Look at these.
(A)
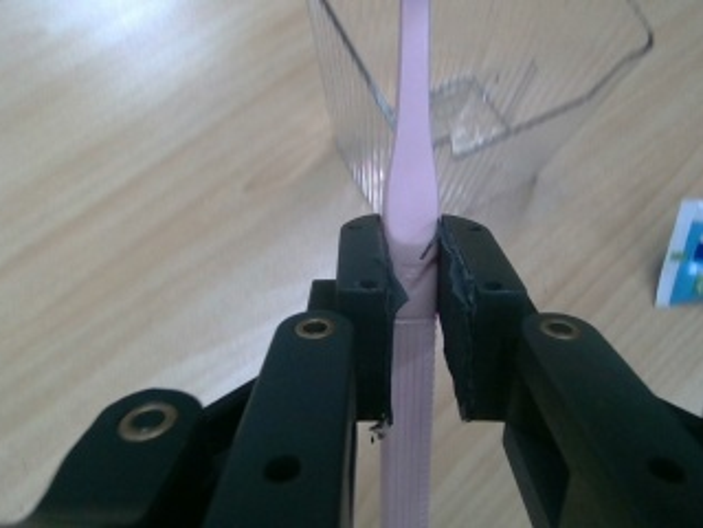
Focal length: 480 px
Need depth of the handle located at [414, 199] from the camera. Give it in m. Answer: 0.096 m.
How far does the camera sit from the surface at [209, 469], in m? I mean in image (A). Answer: 0.065 m.
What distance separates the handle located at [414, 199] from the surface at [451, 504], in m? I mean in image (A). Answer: 0.182 m.
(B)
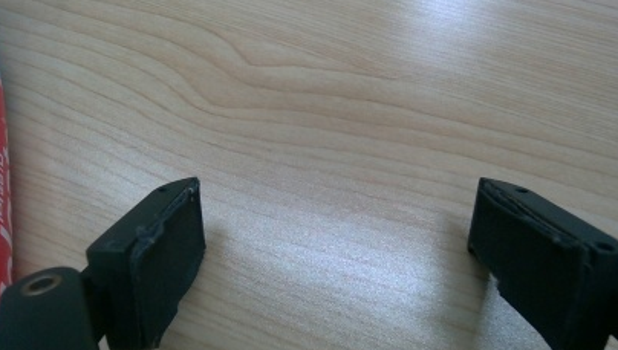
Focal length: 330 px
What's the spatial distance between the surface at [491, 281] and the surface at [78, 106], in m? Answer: 0.160 m.
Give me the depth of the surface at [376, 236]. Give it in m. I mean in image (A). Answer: 0.095 m.
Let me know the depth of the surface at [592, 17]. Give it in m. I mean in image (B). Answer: 0.154 m.
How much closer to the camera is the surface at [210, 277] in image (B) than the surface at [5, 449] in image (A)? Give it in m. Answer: 0.132 m.
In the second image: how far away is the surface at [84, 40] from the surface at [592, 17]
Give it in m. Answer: 0.232 m.
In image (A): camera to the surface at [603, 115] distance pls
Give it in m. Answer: 0.285 m.
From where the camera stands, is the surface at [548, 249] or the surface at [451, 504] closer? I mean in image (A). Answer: The surface at [451, 504].
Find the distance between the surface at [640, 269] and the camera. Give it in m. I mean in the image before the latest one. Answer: 0.255 m.
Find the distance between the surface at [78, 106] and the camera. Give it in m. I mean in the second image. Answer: 0.130 m.
